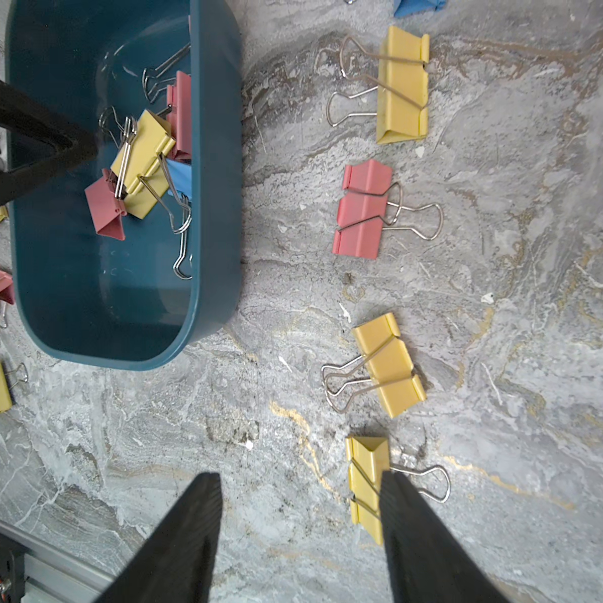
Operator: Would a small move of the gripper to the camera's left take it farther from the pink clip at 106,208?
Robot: No.
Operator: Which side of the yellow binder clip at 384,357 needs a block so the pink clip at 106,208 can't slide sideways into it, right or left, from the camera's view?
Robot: Left.
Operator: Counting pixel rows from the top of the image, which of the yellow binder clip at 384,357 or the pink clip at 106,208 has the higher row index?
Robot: The yellow binder clip.
